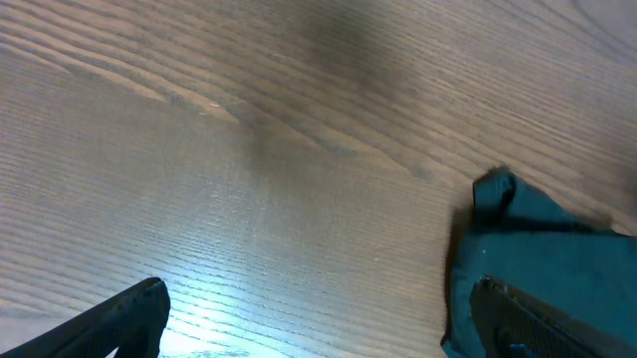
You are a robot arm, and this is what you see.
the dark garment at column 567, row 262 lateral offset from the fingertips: right: 0.251 meters
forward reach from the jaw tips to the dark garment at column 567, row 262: 0.185 meters
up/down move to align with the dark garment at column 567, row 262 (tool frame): down: 0.147 meters
